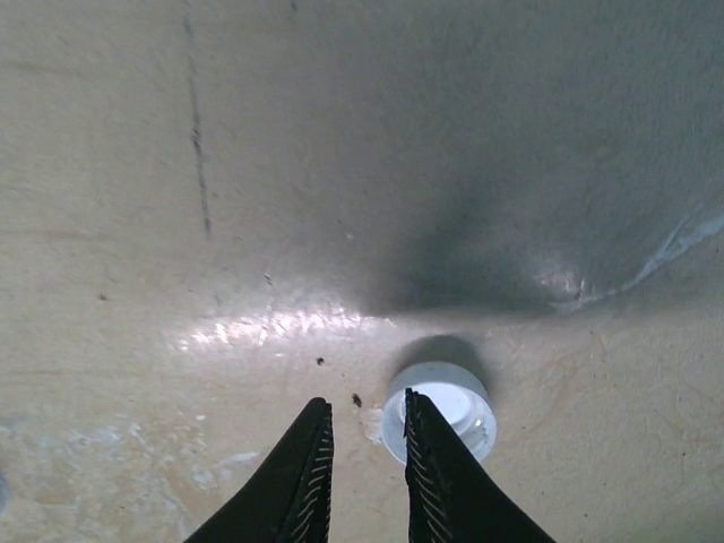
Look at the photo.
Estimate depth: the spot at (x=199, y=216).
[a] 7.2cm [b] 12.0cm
[b]
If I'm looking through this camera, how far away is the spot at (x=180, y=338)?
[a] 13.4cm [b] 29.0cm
[a]
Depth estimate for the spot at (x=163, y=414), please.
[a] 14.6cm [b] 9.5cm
[a]
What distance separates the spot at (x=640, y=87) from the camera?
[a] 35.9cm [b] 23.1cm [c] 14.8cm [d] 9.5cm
[d]
